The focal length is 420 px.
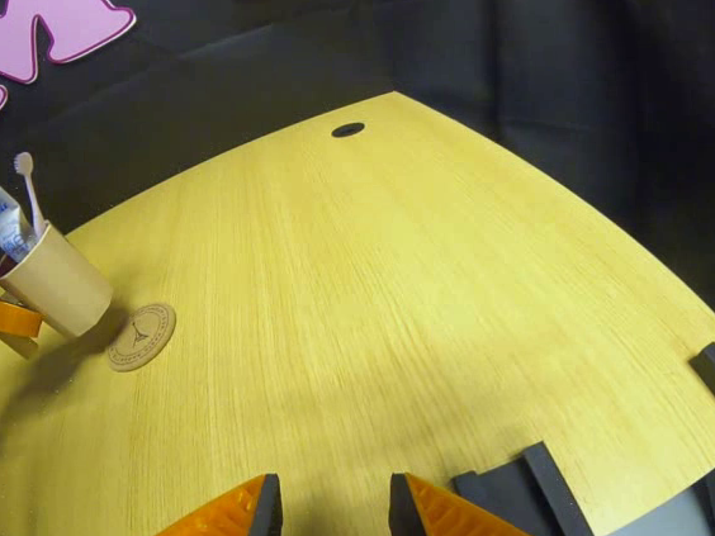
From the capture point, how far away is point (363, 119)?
1.979 feet

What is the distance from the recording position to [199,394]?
0.27 m

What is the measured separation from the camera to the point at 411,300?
0.923 ft

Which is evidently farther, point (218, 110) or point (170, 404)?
point (218, 110)

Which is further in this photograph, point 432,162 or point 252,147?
point 252,147

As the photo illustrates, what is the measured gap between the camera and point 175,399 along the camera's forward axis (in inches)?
10.75

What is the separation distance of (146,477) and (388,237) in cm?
28.7

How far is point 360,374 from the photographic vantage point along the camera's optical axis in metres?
0.24

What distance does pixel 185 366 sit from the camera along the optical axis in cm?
29.8

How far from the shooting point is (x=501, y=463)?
0.559ft

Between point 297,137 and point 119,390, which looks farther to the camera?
point 297,137

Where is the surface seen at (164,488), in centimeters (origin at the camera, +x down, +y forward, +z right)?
(16.4, 21.0, -12.5)

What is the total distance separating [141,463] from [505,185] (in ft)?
1.31

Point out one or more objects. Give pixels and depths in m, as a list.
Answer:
- round coaster (142, 333): 0.347 m
- cup (60, 281): 0.278 m
- table (387, 319): 0.274 m

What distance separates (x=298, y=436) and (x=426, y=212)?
240 mm

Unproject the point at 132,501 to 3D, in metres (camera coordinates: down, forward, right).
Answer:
(0.180, 0.205, -0.152)

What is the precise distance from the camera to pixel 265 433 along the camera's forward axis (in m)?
0.23

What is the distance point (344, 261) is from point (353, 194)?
12.0 cm
